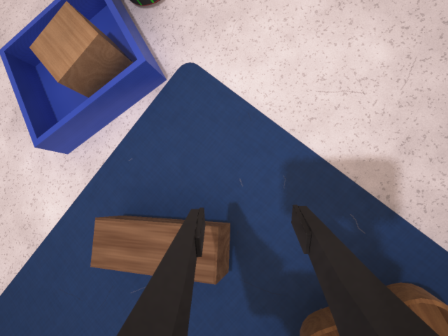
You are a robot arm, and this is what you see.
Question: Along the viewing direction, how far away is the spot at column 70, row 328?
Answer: 21.1 cm

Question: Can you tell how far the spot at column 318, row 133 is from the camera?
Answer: 17.8 cm

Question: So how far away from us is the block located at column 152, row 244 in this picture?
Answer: 16.5 cm

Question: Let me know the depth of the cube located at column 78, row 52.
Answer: 18.3 cm

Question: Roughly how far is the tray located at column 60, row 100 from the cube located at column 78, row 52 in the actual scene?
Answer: 8.2 cm

